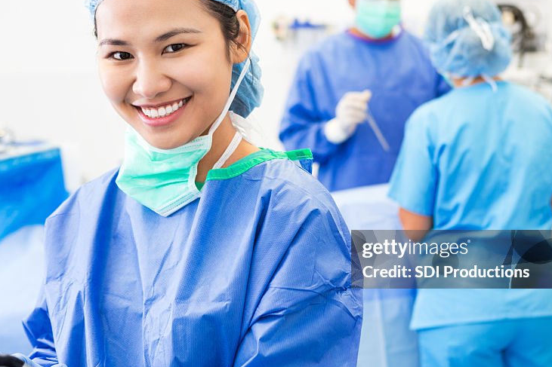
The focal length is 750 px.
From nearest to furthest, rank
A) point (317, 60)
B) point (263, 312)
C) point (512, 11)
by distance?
point (263, 312) → point (317, 60) → point (512, 11)

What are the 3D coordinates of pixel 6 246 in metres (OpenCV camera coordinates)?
(-0.77, 0.18, 2.15)

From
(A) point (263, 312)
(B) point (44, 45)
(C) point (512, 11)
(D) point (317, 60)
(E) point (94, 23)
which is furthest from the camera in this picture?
(B) point (44, 45)

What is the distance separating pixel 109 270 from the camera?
1075 millimetres

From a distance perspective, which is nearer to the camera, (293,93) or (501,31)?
(501,31)

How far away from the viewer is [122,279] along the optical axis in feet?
3.47

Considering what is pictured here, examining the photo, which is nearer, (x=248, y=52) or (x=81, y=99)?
(x=248, y=52)

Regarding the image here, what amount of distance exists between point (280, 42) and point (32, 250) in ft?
6.33

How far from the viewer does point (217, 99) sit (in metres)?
1.03

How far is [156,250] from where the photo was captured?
104cm

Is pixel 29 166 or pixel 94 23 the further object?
pixel 29 166

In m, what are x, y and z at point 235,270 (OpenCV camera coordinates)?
(-0.05, 0.11, 0.94)

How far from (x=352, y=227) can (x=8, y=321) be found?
94cm

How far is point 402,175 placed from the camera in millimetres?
1890

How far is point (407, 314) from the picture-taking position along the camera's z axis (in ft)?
6.52

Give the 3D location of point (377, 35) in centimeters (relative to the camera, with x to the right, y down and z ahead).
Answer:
(34, -49, 247)

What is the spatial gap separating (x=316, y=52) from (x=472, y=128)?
87 centimetres

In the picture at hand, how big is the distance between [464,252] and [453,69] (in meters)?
0.46

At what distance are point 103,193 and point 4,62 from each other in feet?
10.2

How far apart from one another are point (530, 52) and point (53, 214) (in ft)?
8.57

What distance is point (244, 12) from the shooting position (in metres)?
1.08

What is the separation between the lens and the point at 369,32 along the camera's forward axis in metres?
2.48

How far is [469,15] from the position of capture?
1.94m
